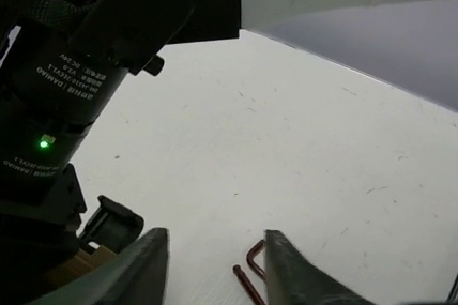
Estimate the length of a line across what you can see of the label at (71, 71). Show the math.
True span ≈ 1.6 cm
Opposite edges: (63, 89), (77, 61)
Span in the image = √((77 − 63)² + (89 − 61)²) = 31 px
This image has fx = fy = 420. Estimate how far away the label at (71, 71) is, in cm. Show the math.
Distance from the camera = focal length × true span / span in the image = 420 × 1.6 / 31 = 21.7 cm
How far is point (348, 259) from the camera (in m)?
0.532
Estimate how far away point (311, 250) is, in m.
0.538
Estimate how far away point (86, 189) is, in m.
0.595
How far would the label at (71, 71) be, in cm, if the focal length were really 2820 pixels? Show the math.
Distance from the camera = focal length × true span / span in the image = 2820 × 1.6 / 31 = 145.5 cm
